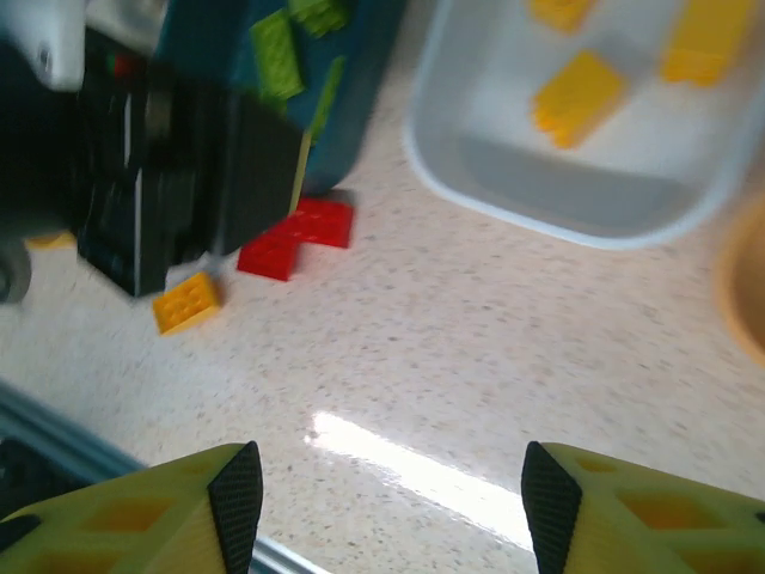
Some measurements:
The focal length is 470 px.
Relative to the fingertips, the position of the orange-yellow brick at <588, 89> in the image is higher.
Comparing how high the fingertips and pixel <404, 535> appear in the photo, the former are higher.
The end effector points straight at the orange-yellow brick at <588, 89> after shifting 10.8 cm to the right and 5.9 cm up.
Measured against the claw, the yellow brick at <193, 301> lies left.
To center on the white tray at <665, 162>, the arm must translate right.
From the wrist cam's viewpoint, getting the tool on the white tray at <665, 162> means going up.
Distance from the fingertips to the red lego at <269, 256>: 28.0 cm.
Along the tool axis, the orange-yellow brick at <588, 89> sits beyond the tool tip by 20.7 cm.
